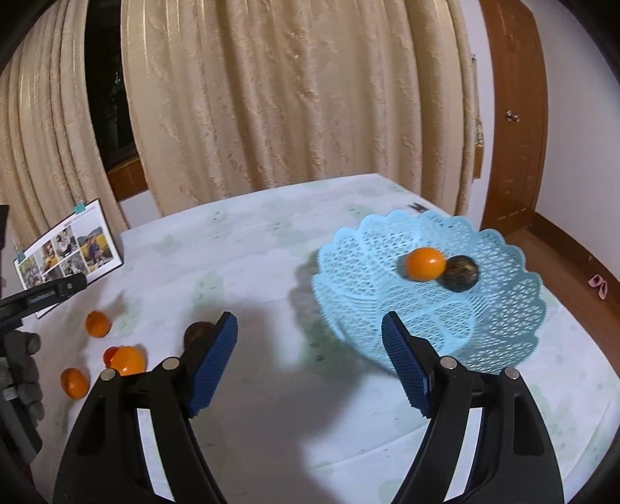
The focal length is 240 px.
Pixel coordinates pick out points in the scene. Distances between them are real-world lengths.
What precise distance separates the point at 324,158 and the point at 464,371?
66.9 cm

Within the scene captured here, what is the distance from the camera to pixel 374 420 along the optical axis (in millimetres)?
136

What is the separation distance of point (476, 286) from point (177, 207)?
77.3 cm

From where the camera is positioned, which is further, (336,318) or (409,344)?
(336,318)

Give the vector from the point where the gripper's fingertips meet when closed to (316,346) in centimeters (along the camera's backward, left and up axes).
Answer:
(-6.9, -0.7, -4.4)

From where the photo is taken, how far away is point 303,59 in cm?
47.5

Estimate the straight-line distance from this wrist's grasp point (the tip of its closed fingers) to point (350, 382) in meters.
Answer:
0.081

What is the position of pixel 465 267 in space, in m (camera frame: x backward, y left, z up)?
(-0.203, -0.161, -0.014)

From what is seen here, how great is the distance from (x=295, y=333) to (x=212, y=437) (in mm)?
123

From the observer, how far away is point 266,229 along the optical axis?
385mm

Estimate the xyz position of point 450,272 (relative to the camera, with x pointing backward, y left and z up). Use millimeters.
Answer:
(-214, -148, -19)

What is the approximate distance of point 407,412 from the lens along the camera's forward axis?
13.6 centimetres

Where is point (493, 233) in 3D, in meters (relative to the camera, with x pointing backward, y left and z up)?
(-0.203, -0.205, 0.023)

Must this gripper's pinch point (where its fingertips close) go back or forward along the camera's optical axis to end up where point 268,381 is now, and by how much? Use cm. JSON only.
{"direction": "forward", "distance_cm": 4.5}

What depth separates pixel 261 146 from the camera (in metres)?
0.580

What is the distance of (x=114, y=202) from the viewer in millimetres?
574

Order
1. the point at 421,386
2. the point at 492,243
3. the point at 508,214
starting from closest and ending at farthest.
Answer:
the point at 421,386 < the point at 492,243 < the point at 508,214

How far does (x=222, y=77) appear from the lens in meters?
0.528

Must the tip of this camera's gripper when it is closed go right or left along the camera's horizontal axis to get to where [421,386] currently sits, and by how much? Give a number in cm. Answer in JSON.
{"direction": "right", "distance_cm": 3.7}

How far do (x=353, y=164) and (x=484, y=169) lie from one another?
2.863ft

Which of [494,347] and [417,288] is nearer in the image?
[494,347]

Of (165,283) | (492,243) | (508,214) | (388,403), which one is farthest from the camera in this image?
(508,214)

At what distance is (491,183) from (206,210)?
150.4 centimetres

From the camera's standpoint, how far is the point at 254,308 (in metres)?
0.245

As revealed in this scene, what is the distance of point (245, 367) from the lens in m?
0.187

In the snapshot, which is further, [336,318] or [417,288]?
[417,288]

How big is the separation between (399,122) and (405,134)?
0.048m
